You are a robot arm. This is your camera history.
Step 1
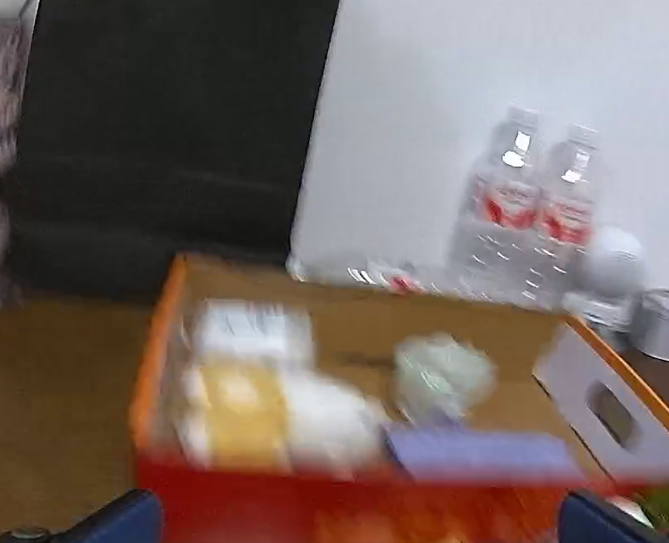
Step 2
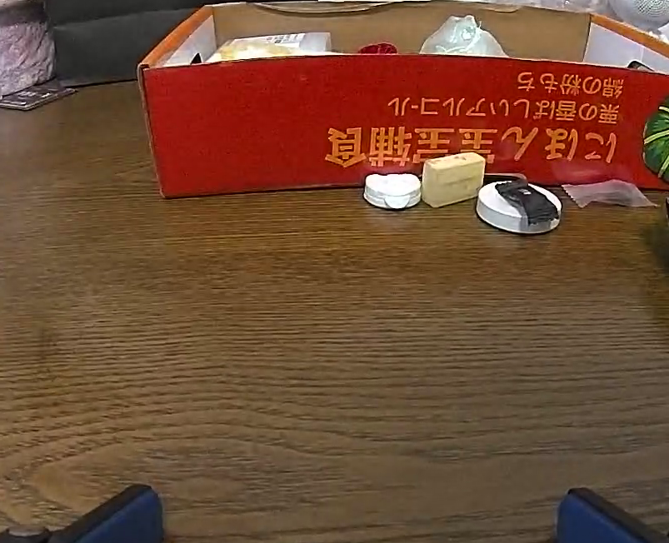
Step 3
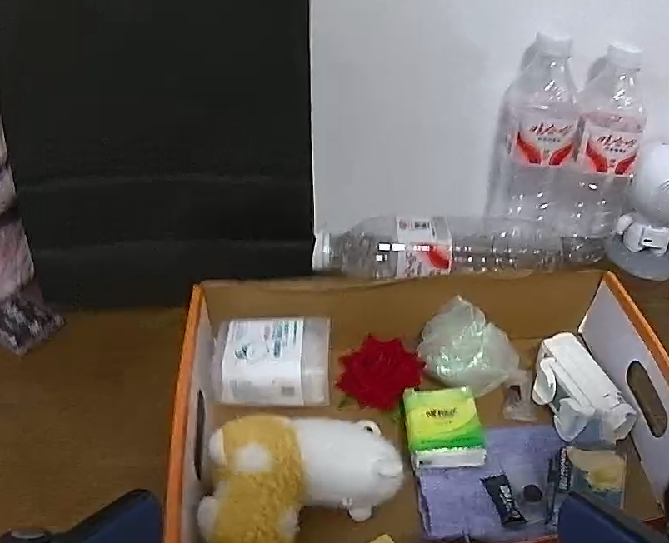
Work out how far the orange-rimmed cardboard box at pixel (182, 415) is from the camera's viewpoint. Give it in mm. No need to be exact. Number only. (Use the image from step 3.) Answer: 355
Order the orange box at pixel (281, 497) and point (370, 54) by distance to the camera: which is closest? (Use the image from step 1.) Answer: orange box at pixel (281, 497)
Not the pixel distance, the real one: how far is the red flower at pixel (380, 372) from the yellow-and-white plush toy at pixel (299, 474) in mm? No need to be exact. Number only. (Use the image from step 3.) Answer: 114
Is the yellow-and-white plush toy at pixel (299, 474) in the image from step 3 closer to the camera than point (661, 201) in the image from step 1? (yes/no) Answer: Yes.
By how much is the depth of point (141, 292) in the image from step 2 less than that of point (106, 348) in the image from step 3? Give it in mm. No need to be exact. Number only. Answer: 259
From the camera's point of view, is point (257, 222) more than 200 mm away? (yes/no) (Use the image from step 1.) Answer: Yes.
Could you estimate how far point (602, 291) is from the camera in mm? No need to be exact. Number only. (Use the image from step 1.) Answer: 630
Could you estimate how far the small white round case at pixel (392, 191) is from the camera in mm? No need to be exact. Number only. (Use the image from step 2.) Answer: 296
